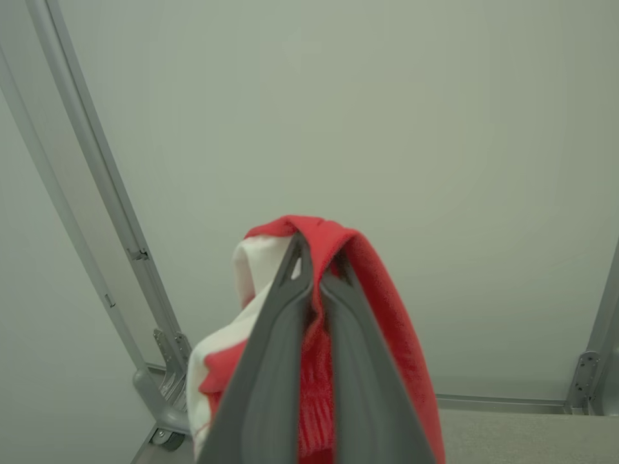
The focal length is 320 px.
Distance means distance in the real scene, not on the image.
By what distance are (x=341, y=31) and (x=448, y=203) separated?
1.128ft

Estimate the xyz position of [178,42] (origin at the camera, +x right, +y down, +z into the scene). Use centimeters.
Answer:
(-23.0, -33.5, 53.1)

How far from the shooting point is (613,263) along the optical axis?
0.561m

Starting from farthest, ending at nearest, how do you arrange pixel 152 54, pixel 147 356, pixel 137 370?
pixel 147 356
pixel 137 370
pixel 152 54

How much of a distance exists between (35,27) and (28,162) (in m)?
0.249

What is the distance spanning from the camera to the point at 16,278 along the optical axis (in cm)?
50.1

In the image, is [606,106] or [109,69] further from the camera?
[109,69]

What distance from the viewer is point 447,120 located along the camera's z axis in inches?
20.18

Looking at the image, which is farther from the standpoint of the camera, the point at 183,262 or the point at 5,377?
the point at 183,262

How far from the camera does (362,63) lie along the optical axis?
496mm

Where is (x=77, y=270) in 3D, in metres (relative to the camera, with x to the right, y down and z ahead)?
(-0.467, 0.079, 0.616)

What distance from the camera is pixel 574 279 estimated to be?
58.7 cm

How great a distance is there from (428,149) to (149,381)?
822 mm

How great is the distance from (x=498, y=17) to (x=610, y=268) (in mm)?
483

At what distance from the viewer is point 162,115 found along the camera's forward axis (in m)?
0.601

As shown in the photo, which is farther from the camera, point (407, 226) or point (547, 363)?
point (547, 363)

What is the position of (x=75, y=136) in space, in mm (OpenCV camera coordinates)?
(-484, -198, 623)

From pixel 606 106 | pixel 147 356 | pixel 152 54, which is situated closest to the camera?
pixel 606 106

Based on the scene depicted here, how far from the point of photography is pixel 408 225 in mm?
609

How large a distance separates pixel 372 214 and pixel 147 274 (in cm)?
59.0

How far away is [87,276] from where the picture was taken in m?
0.638

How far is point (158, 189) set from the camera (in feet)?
2.244

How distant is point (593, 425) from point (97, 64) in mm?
1002
